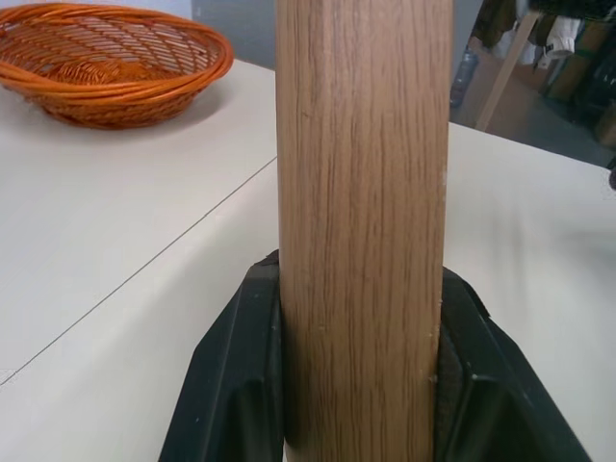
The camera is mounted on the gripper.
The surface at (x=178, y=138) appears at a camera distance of 40.9 centimeters.
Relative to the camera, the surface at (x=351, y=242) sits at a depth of 6.6 centimeters.
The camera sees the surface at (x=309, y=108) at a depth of 6.8 centimeters.
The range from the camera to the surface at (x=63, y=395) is 20.6 centimeters.
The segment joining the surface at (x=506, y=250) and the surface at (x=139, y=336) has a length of 31.7 centimeters.
